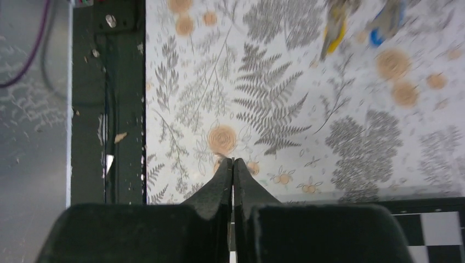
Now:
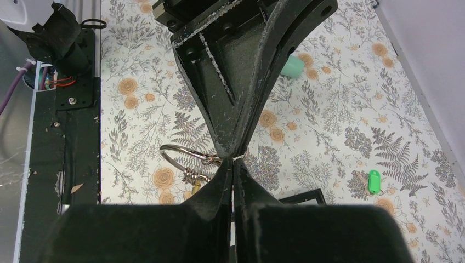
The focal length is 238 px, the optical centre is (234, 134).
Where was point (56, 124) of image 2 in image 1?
[95, 53]
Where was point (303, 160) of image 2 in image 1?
[444, 143]
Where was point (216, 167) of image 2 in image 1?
[294, 134]
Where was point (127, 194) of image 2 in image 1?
[176, 154]
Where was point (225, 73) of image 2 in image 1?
moved
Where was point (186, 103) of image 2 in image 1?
[262, 30]
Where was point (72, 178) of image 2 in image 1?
[115, 125]
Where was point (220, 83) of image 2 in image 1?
out of view
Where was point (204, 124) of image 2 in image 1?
[286, 66]
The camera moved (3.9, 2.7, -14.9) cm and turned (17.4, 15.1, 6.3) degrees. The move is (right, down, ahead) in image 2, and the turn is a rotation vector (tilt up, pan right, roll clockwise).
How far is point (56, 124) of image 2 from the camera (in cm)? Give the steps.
Match in image 1: (95, 53)
Lens distortion: small
Corrected for the turn = (95, 53) rotated by (-17.4, -15.1, -6.3) degrees = (-2, 141)
Parallax in x = -2 - 56 = -58 px
Pixels from centre = -2 - 234 = -236 px
Depth = (focal length · move right - pixels from centre · move ahead) / parallax = (238 · 3.9 - (-236) · (-14.9)) / (-58) = (928.2 - 3516.4) / (-58) = -2588.2 / (-58) = 44.6 cm
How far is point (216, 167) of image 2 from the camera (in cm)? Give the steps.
Match in image 1: (294, 134)
Lens distortion: small
Corrected for the turn = (294, 134) rotated by (-17.4, -15.1, -6.3) degrees = (235, 204)
Parallax in y = 204 - 167 = 37 px
Pixels from centre = 204 - 134 = 70 px
Depth = (focal length · move down - pixels from centre · move ahead) / parallax = (238 · 2.7 - 70 · (-14.9)) / 37 = (642.6 - (-1043)) / 37 = 1685.6 / 37 = 45.6 cm
